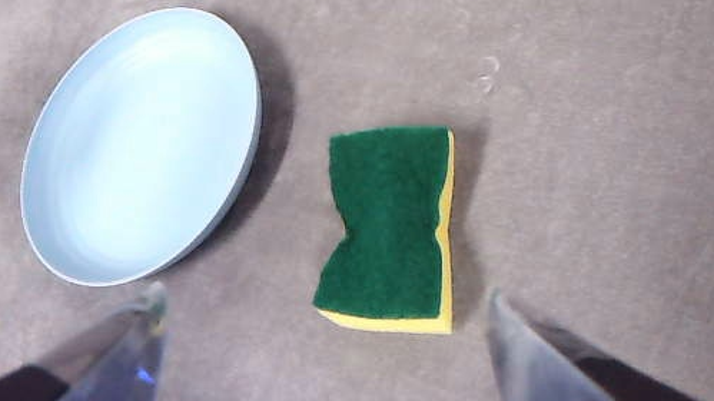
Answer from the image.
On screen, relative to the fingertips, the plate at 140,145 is higher.
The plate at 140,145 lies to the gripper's left.
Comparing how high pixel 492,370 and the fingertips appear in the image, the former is lower.
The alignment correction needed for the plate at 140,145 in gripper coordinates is 133 mm left and 70 mm down.
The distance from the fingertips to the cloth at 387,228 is 185 mm.
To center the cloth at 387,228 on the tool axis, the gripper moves 29 mm right and 64 mm down.
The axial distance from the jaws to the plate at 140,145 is 322 mm.
